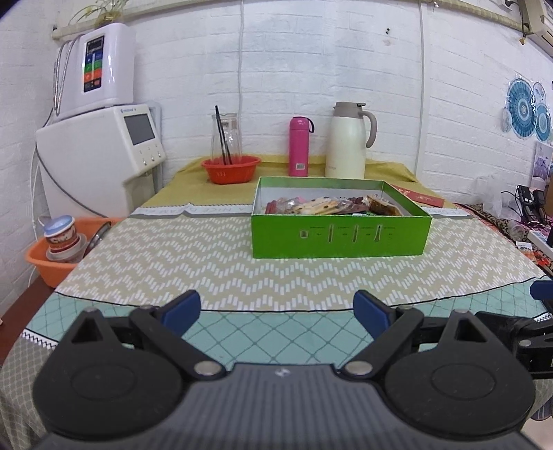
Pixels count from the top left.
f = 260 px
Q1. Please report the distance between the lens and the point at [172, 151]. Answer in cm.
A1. 84.7 cm

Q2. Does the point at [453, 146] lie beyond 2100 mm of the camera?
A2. No

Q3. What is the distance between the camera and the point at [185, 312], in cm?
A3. 11.6 cm

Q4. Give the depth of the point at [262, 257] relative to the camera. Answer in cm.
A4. 37.8 cm

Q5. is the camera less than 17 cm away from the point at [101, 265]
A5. No

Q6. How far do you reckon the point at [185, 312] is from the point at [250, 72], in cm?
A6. 85.6 cm

